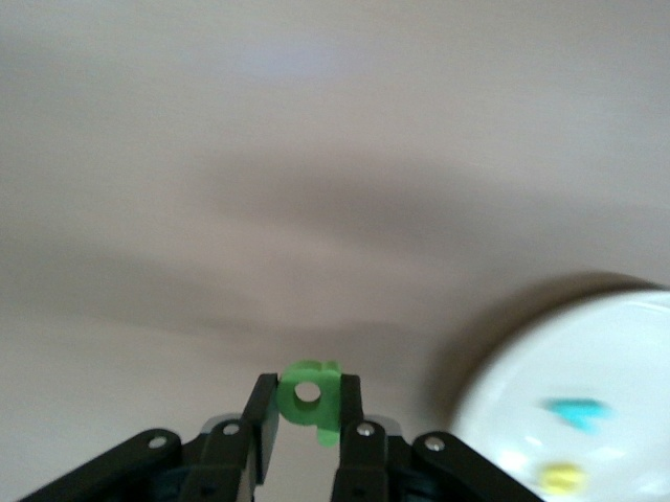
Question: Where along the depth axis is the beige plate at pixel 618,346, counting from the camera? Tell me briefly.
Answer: About 24.2 centimeters from the camera.

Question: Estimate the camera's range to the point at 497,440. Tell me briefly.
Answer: The depth is 25.9 centimeters.

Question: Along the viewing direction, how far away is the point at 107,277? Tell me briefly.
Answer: 20.7 centimeters or so.

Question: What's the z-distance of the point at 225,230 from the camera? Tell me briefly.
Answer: Its depth is about 20.3 centimeters.

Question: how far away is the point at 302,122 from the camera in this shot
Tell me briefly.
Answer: Its depth is about 18.8 centimeters.

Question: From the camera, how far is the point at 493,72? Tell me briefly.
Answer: Roughly 18.7 centimeters.

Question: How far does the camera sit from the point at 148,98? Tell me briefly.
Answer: That's 18.0 centimeters.

